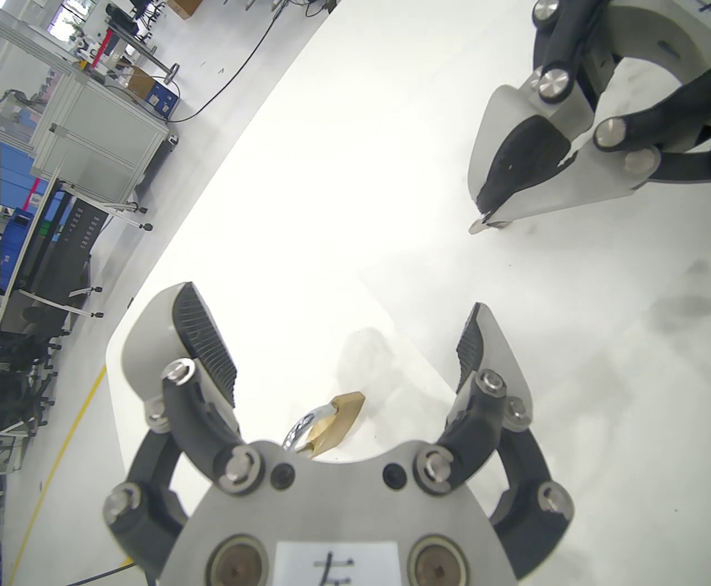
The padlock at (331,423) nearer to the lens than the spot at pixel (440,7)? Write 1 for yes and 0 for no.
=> 1
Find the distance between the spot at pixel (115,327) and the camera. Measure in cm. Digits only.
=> 248.3
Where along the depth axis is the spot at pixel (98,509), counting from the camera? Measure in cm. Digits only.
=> 195.8
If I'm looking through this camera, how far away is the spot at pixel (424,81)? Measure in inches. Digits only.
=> 8.9
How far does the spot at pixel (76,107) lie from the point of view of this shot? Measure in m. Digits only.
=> 2.047
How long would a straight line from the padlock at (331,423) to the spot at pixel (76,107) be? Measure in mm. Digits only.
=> 3432
